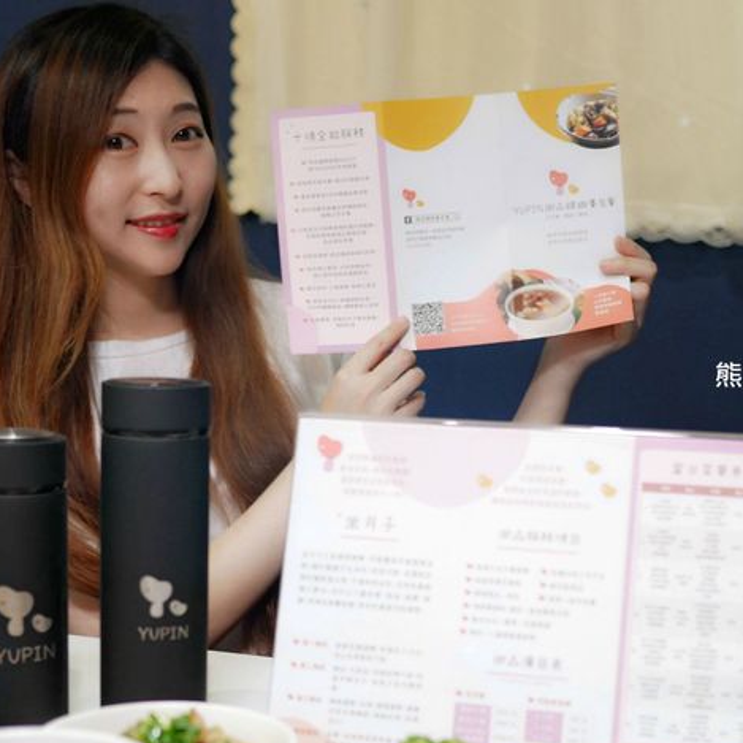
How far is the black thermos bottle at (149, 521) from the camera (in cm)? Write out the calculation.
Endpoints: (155, 378), (155, 701)
Physical span ≈ 19.8 cm
Span in pixels = 701 - 378 = 323 px
Focal length ≈ 1560 px
Depth = focal length * physical span / span in pixels = 1560 * 19.8 / 323 = 95.6 cm
